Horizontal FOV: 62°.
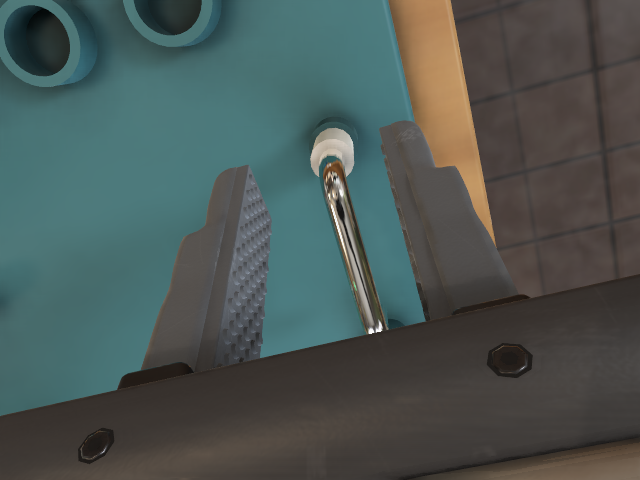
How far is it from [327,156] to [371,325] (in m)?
0.062

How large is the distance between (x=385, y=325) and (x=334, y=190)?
5.5 cm

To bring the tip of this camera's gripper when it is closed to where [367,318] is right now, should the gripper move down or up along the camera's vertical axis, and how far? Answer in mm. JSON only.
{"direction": "down", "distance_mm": 46}

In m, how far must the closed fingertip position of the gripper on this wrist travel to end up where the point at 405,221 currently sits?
0.050

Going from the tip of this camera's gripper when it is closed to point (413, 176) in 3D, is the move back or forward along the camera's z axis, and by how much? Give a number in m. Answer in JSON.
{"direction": "back", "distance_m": 0.035}

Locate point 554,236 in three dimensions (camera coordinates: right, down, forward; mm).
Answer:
(477, -7, 1081)

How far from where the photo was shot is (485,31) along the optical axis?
37.51 inches

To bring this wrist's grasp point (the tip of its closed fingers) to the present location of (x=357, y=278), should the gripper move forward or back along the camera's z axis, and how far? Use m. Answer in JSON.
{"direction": "forward", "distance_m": 0.032}

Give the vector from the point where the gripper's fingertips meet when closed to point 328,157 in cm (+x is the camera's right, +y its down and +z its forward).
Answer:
(0.2, -1.0, 2.9)

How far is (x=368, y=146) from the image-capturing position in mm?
229

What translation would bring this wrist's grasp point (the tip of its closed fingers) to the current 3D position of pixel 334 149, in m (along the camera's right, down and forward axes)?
(0.005, -0.014, 0.039)

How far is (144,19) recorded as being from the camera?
0.671ft

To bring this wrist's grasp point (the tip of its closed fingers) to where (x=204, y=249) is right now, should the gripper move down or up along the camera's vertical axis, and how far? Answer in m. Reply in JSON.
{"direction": "down", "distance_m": 0.020}

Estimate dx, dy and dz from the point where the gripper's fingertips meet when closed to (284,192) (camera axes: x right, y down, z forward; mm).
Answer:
(-17, -3, 87)

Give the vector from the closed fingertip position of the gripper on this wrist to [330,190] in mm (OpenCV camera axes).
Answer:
(3, 2, 22)

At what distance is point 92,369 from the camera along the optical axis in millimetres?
277

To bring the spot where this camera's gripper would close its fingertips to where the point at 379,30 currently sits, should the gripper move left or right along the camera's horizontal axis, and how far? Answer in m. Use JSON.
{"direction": "right", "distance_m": 0.023}

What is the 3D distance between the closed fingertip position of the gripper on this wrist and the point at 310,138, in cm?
6.7

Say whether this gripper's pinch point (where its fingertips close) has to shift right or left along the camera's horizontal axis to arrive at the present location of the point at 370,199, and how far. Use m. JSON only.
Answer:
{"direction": "right", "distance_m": 0.022}
